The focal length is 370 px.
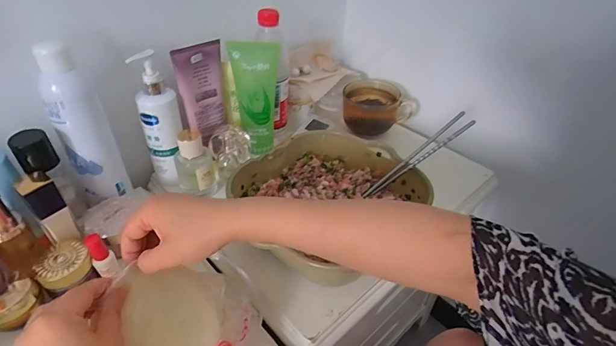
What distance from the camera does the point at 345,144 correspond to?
55.7cm

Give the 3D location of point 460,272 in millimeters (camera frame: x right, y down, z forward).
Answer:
(116, 75, 282)

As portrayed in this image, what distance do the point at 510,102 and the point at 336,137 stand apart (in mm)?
388

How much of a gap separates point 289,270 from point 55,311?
0.783 feet

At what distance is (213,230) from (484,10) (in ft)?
1.518

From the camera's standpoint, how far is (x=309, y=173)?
0.539m

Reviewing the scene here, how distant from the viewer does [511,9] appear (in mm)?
457

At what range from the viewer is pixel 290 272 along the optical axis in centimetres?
44.4

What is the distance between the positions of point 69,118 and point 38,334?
25.9 centimetres

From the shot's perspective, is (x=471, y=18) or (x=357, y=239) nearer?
(x=357, y=239)

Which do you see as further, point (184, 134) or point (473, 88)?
point (473, 88)

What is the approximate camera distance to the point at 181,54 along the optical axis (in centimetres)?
48.7

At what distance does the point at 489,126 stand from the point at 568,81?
0.240 m

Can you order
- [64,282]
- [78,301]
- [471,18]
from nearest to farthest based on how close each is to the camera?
[78,301] < [64,282] < [471,18]

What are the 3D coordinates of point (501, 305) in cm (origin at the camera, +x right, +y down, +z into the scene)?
(14.3, 9.8, 27.3)

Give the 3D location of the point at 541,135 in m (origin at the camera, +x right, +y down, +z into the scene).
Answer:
(0.502, -0.081, 0.795)

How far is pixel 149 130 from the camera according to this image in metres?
0.513

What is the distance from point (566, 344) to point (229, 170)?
1.467ft

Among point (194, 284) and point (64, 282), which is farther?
point (64, 282)

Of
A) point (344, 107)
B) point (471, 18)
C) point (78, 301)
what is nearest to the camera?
point (78, 301)

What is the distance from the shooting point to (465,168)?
25.25 inches

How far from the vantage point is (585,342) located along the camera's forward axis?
0.223m

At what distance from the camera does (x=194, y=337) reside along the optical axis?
1.121 feet
